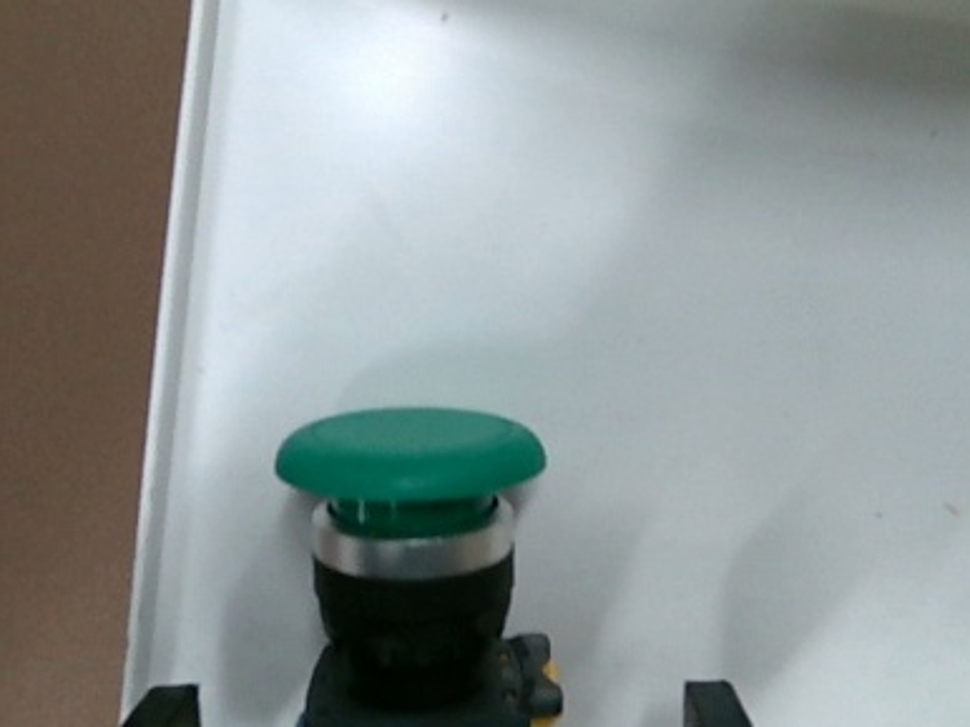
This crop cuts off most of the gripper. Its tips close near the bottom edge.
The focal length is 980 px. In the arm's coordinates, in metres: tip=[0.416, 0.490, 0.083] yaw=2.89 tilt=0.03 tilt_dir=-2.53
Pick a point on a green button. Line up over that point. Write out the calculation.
Green button: pixel (403, 471)
Where the gripper would land: (441, 715)
Error right in the image ≈ -0.004 m
Error up in the image ≈ 0.047 m
Image right, in the arm's axes = (cos(yaw), sin(yaw)) = (cos(2.89), sin(2.89)) = (-0.969, 0.249)
Image up, in the arm's axes = (-sin(yaw), cos(yaw)) = (-0.249, -0.969)
Move = error right × image right + error up × image up = -0.004 × (-0.969, 0.249) + 0.047 × (-0.249, -0.969) = (-0.008, -0.047) m
Target = tip + move = (0.416, 0.490) + (-0.008, -0.047) = (0.408, 0.443) m
Length of the move = √((-0.008)² + (-0.047)²) = 0.048 m
Already lined up (within 0.02 m)? 0.048 ≥ 0.02, so no
